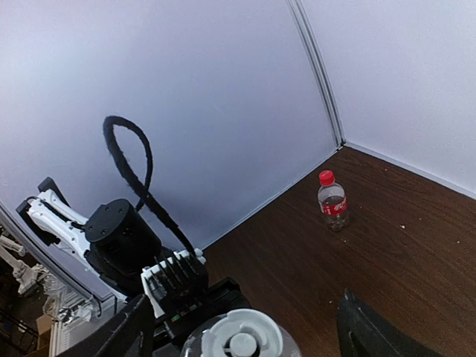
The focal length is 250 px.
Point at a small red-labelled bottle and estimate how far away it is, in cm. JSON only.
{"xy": [332, 201], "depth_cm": 51.3}
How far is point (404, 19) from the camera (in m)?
0.387
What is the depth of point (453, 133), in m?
0.433
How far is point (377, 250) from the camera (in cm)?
47.6
